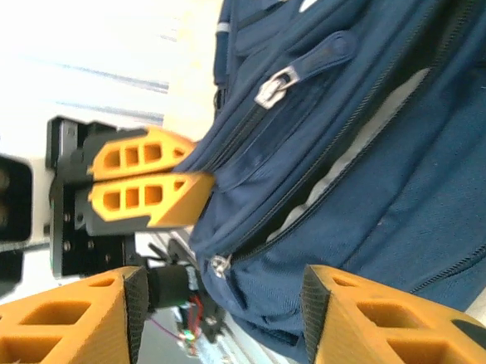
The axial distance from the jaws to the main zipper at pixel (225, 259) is 2.3 inches.
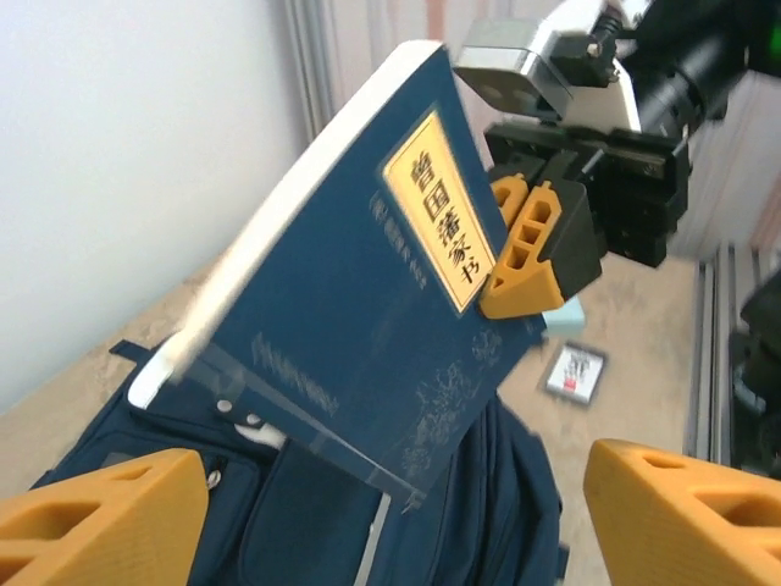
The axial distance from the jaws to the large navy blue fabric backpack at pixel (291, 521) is 7.0 inches.
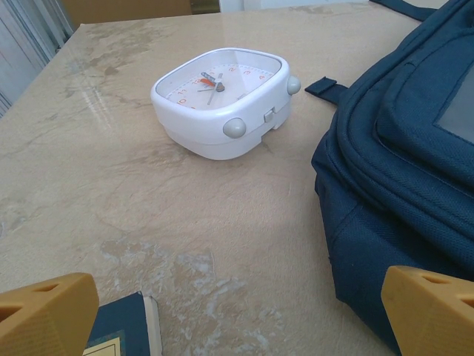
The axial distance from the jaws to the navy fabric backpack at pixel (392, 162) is 2.1 inches.
